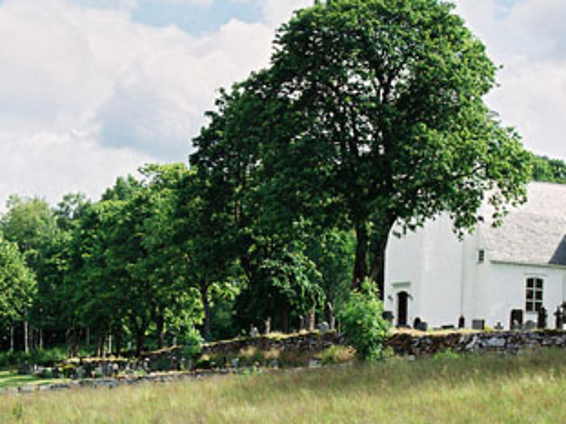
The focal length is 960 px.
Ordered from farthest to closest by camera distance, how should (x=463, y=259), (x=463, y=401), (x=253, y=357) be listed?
(x=463, y=259), (x=253, y=357), (x=463, y=401)

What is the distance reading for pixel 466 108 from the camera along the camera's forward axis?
115 ft

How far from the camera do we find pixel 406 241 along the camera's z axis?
4817 centimetres

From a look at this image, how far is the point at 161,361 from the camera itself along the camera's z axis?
4784cm

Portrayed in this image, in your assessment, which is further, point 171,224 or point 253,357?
point 171,224

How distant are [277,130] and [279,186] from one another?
8.98 feet

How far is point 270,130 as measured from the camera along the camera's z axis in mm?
37276

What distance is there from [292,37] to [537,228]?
17.3 metres

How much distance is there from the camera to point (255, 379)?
25.6 meters

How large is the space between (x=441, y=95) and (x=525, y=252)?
13.3 meters

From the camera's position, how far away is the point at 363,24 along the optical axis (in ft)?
115

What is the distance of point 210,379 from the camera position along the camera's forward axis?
27708 millimetres

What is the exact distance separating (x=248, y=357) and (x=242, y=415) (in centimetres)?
2113

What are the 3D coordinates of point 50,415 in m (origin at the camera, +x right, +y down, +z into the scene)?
(-5.07, 4.45, 20.58)

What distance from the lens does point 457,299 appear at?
1820 inches

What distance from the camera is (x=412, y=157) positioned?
3420 cm

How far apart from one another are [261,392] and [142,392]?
12.9ft

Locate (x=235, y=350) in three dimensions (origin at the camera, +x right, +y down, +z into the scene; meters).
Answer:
(-2.08, 6.03, 41.85)

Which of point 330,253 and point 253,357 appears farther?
point 330,253

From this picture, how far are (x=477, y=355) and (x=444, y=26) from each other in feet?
47.8

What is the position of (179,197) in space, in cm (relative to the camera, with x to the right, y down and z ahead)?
(-513, -72, 4707)

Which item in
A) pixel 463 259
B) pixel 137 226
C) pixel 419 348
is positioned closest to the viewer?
pixel 419 348

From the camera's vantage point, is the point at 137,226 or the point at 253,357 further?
the point at 137,226
